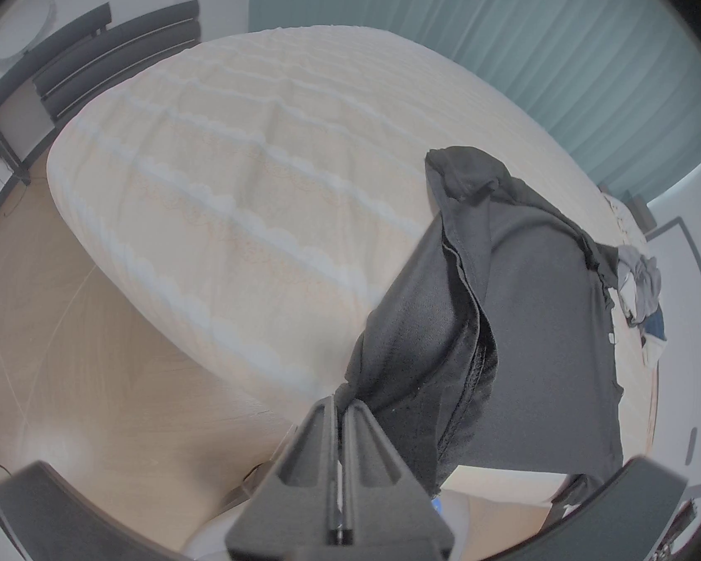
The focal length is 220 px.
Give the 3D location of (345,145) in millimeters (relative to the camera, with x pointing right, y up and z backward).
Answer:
(-4, 140, -203)

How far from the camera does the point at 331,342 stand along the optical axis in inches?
5.27

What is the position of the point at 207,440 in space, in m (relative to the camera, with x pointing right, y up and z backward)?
(-0.398, -0.446, -0.437)

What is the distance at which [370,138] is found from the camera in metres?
0.219

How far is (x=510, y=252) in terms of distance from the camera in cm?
19.4

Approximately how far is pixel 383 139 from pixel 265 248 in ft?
0.622

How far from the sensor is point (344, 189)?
180 millimetres

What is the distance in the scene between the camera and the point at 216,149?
0.162 metres

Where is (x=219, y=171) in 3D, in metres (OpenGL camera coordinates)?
(-0.110, 0.095, -0.154)

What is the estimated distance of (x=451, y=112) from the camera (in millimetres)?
326

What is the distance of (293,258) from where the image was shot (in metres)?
0.146

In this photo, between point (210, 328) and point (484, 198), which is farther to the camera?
point (484, 198)

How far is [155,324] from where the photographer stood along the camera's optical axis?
11.8 centimetres

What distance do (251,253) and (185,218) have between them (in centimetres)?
6.4

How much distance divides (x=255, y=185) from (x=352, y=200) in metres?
0.081

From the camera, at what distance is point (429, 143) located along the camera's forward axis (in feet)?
0.813

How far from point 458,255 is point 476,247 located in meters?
0.027

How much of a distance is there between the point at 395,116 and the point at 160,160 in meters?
0.287

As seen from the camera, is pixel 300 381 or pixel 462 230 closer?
pixel 300 381

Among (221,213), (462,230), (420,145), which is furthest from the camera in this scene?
(420,145)

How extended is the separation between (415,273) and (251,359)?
0.401 ft

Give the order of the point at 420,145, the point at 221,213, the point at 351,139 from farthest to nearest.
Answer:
the point at 420,145 > the point at 351,139 > the point at 221,213
